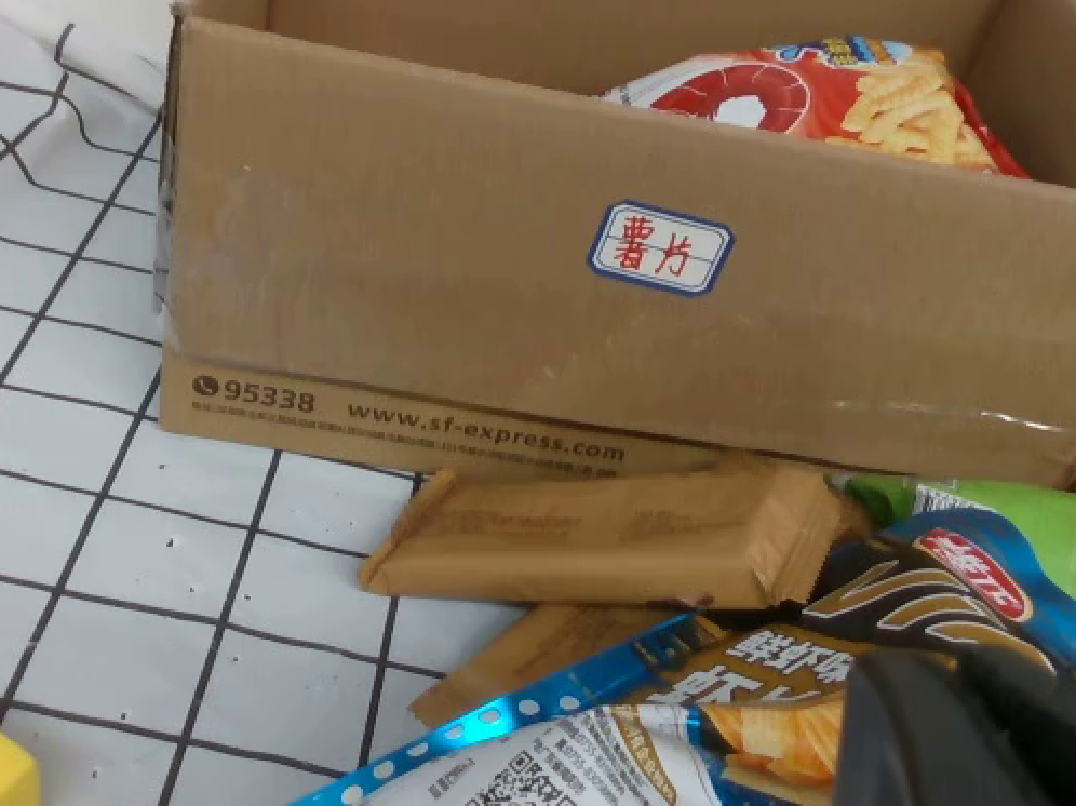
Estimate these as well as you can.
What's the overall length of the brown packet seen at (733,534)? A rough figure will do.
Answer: 14 cm
